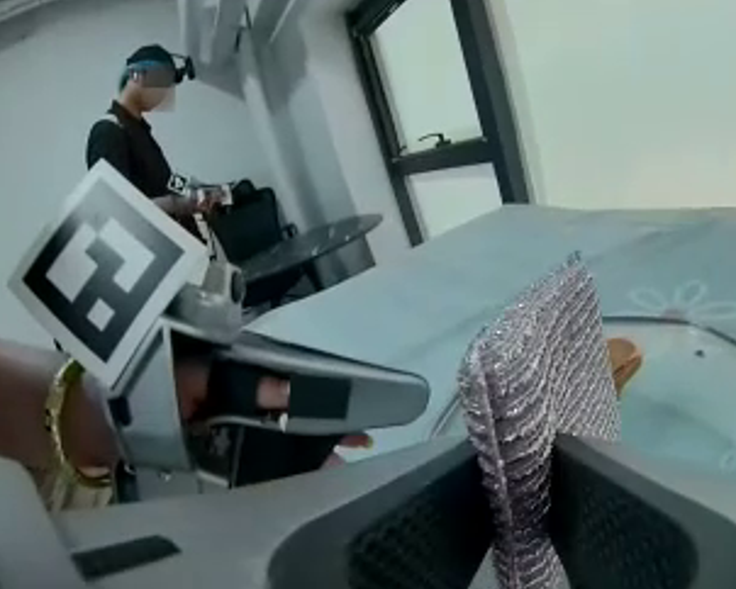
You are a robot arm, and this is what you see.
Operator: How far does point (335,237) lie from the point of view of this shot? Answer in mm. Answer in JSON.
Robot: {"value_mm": 1715}
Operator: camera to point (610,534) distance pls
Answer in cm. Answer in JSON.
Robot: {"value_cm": 6.3}
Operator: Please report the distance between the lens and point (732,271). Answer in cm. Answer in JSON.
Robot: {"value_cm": 30.1}
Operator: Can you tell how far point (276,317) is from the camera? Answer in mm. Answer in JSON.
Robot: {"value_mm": 810}
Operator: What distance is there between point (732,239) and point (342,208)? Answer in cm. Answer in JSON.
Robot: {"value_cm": 211.7}
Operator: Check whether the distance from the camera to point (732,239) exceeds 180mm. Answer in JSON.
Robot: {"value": true}
